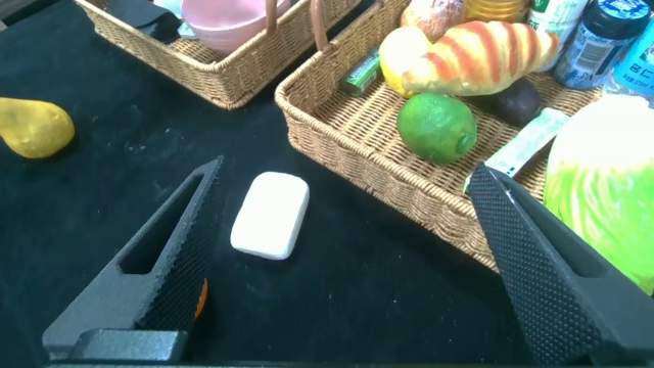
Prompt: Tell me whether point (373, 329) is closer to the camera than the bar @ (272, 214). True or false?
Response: true

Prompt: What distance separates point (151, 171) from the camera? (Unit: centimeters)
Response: It's about 39.7 centimeters away.

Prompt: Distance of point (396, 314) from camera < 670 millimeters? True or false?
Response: true

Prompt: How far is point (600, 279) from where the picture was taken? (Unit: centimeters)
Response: Approximately 8.3 centimeters.

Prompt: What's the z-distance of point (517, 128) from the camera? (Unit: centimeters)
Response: That's 35.7 centimeters.

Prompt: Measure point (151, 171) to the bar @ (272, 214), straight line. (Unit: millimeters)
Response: They're about 179 millimeters apart.

